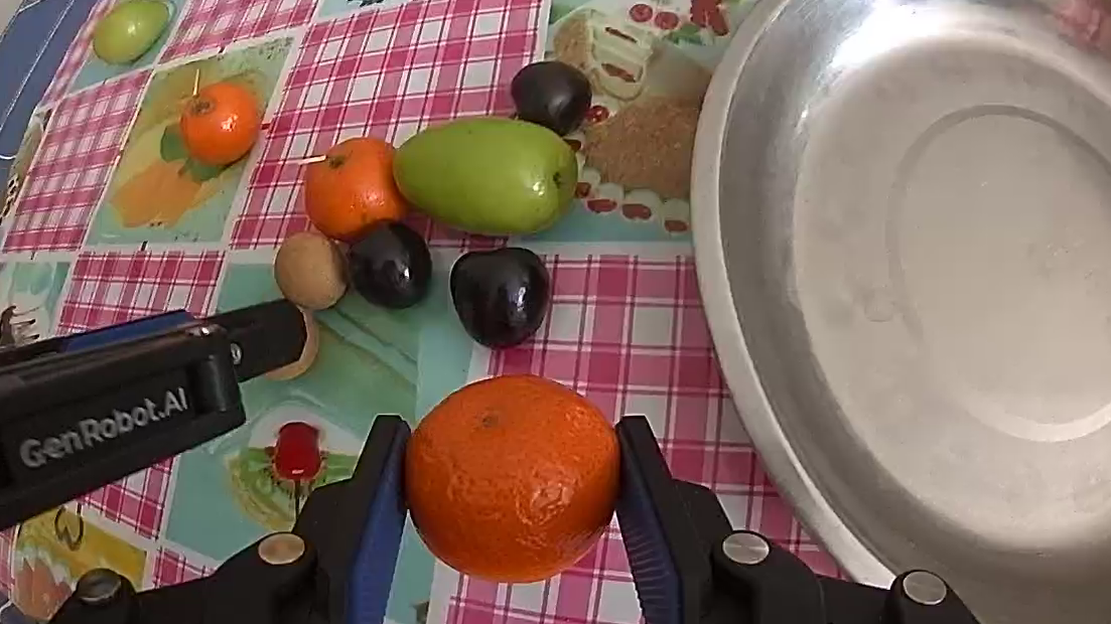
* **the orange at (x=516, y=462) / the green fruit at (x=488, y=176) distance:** 10 cm
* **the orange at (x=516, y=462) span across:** 4 cm
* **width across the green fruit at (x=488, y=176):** 3 cm
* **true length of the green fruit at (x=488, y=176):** 6 cm
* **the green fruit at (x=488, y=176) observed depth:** 17 cm
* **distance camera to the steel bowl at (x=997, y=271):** 14 cm
